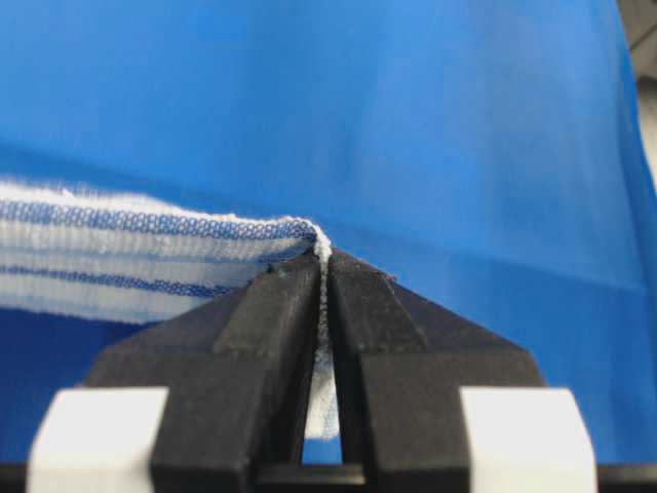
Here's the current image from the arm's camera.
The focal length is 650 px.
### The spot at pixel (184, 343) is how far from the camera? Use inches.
3.8 inches.

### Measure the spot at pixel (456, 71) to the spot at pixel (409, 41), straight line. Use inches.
1.2 inches.

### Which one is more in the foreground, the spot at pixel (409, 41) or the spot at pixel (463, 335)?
The spot at pixel (463, 335).

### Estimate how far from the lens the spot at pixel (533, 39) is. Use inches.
15.3 inches.

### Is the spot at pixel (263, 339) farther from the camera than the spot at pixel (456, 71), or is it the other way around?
The spot at pixel (456, 71).

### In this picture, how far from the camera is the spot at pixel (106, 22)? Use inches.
11.2 inches.

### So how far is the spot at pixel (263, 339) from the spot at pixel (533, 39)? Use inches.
13.7 inches.

